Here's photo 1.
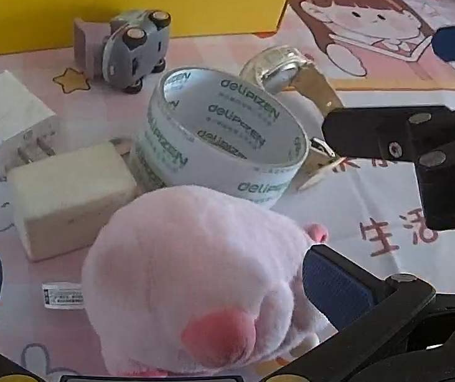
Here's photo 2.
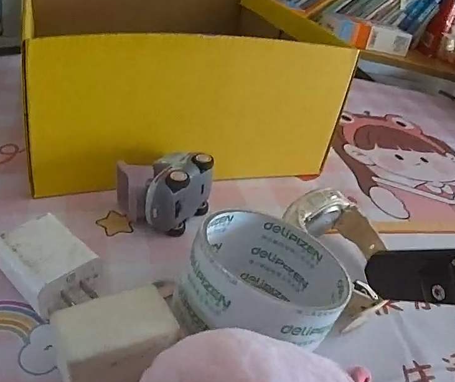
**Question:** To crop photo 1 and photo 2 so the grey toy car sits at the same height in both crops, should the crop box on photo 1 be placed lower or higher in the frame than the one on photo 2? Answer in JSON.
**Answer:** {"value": "higher"}

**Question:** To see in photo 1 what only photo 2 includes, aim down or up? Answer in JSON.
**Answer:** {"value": "up"}

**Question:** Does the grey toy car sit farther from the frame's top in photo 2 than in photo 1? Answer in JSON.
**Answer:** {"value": "yes"}

